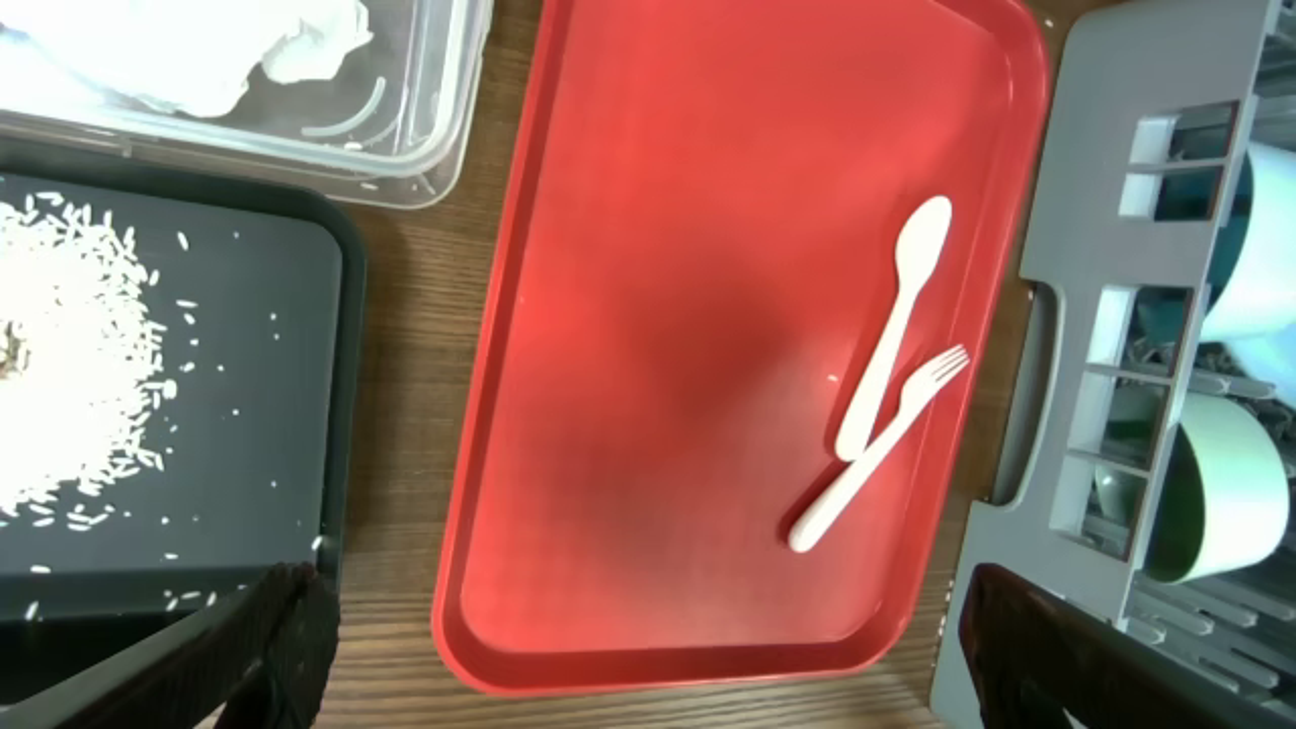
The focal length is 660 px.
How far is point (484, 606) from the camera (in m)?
0.318
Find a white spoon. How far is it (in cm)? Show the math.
Location: (920, 244)
Opposite edges: (847, 461), (935, 198)
Span in pixels = sqrt((935 - 847)^2 + (461 - 198)^2) = 277 px
Physical span ≈ 16.0 cm
Depth = focal length * physical span / span in pixels = 660 * 16.0 / 277 = 38.1 cm
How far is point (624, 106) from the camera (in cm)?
30.1
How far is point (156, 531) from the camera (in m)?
0.256
